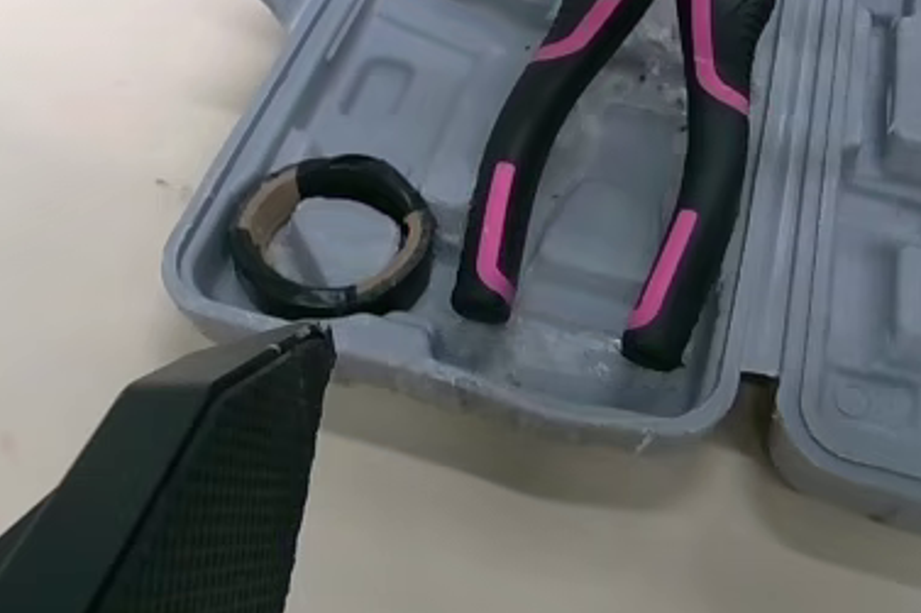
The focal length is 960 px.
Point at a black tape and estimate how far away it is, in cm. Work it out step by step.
Location: (357, 179)
Opposite edges: (230, 245), (432, 228)
Size in pixels = sqrt((432 - 230)^2 + (245 - 228)^2) = 203 px
Actual size: about 4.2 cm
Depth = focal length * actual size / size in pixels = 960 * 4.2 / 203 = 19.9 cm
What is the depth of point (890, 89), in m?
0.25
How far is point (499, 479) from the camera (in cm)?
20.3
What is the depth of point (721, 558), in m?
0.20
